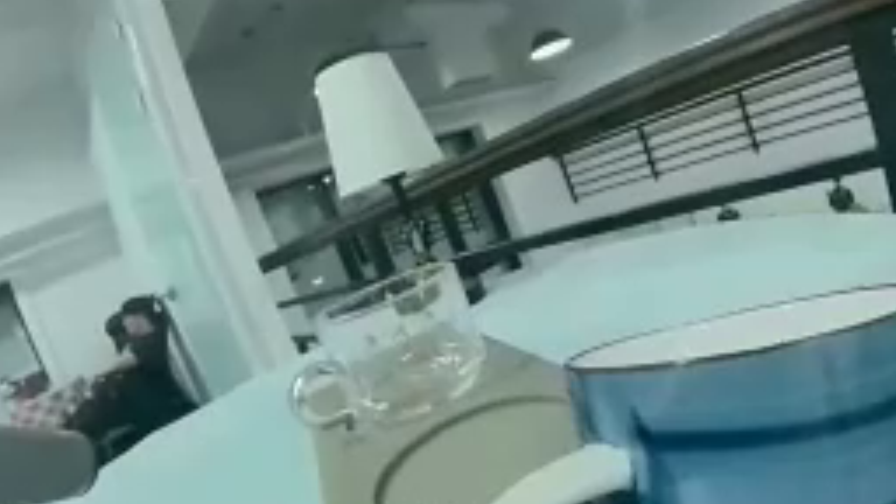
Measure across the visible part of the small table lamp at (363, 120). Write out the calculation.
Actual span ≈ 21.7 cm
Endpoints: (336, 65), (408, 209)
Span in pixels = √((408 - 336)² + (209 - 65)²) = 161 px
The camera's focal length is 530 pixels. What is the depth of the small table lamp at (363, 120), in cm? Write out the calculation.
Depth = focal length × actual span / span in pixels = 530 × 21.7 / 161 = 71.4 cm
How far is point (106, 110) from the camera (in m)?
2.132
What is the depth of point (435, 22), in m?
4.375
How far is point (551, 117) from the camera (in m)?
0.930
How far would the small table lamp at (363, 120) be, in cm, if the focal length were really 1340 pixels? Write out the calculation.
Depth = focal length × actual span / span in pixels = 1340 × 21.7 / 161 = 180.6 cm
